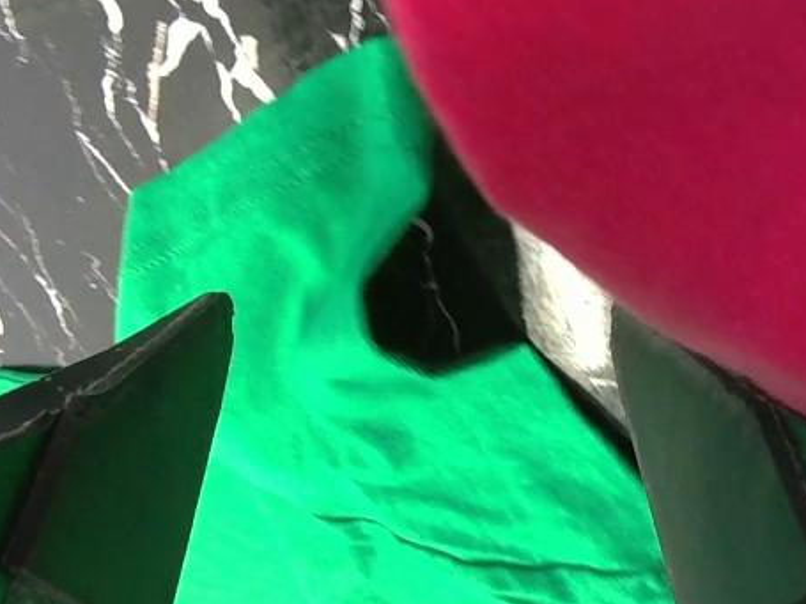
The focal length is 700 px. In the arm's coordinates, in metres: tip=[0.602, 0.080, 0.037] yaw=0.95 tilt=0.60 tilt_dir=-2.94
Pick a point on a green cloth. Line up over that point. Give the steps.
Green cloth: at (387, 498)
Where the gripper would land: (461, 260)
Error right in the image ≈ -0.023 m
Error up in the image ≈ -0.093 m
Image right, in the arm's axes = (cos(yaw), sin(yaw)) = (cos(0.95), sin(0.95)) = (0.582, 0.813)
Image up, in the arm's axes = (-sin(yaw), cos(yaw)) = (-0.813, 0.582)
Move = error right × image right + error up × image up = -0.023 × (0.582, 0.813) + (-0.093) × (-0.813, 0.582) = (0.062, -0.073) m
New position = tip + move = (0.602, 0.080) + (0.062, -0.073) = (0.664, 0.007) m
Distance to move = √(0.062² + (-0.073)²) = 0.096 m
Lined up before moving (within 0.02 m)? 0.096 ≥ 0.02, so no
